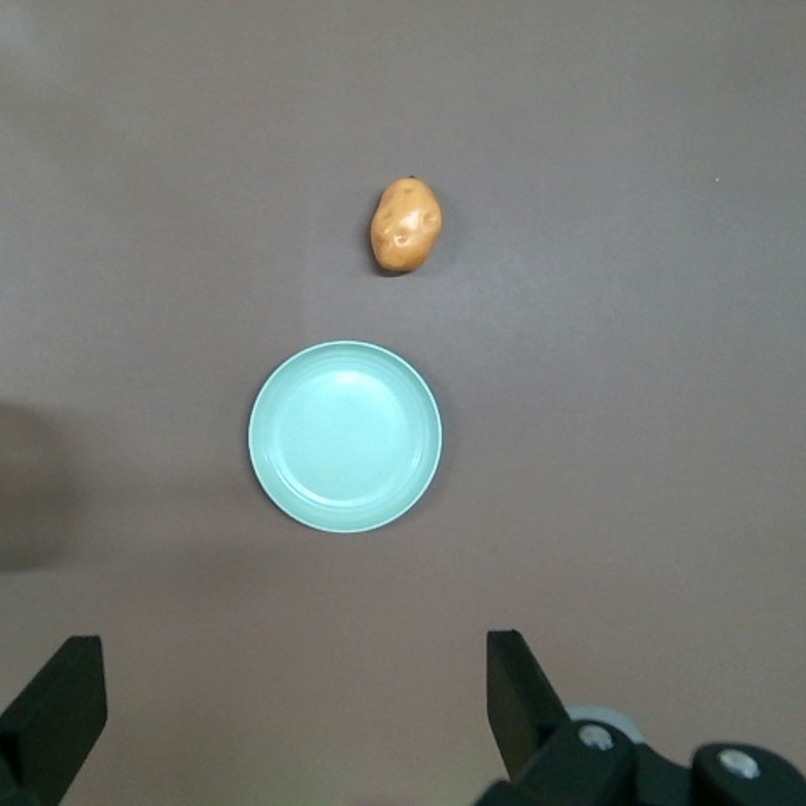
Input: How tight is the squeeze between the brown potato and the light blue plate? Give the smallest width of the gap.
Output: 0.075m
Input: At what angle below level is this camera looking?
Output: 84°
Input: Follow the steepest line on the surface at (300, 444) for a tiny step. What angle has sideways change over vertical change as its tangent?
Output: 89°
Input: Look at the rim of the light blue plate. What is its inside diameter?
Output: 0.183m
